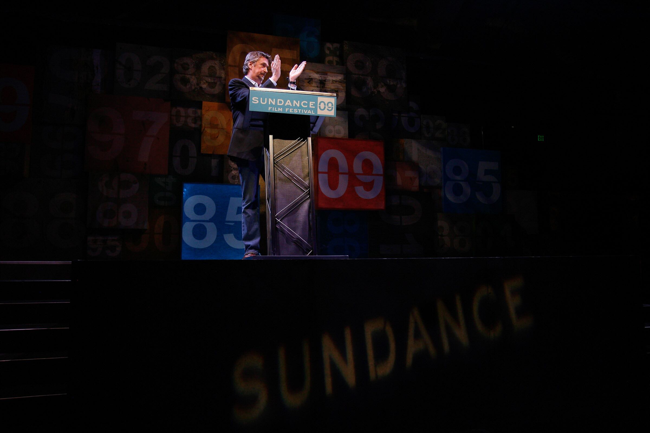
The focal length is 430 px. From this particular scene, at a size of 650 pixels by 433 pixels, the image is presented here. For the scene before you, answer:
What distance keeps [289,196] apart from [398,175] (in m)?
2.67

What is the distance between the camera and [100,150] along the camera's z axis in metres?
4.14

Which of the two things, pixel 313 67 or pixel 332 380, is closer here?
pixel 332 380

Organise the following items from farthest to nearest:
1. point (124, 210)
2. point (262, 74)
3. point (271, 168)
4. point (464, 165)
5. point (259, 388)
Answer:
point (464, 165)
point (124, 210)
point (262, 74)
point (271, 168)
point (259, 388)

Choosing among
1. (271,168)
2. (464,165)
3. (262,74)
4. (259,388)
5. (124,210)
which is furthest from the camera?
(464,165)

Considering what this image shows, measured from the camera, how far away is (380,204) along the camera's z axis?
465cm

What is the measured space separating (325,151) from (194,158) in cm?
134

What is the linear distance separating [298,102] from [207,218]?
2.32 m

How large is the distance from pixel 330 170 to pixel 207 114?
1380 mm

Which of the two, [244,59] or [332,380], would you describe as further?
[244,59]

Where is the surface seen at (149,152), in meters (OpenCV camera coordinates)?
(-1.72, -0.63, 4.26)

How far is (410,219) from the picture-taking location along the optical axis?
4.80 m

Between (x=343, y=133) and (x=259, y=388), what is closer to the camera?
(x=259, y=388)

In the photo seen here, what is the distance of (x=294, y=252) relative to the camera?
2324mm

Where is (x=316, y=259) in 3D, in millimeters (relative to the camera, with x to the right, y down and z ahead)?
(-37, 180, 1801)

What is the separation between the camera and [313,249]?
2.34 m

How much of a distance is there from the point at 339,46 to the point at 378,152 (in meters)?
1.27

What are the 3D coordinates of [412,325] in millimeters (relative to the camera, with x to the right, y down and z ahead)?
(371, 461, 1835)

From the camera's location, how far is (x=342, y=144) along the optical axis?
4594 mm

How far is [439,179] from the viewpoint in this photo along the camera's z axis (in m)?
4.95

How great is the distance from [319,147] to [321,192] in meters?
0.47

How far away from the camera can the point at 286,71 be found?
4.58m

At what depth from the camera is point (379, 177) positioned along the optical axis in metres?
4.67
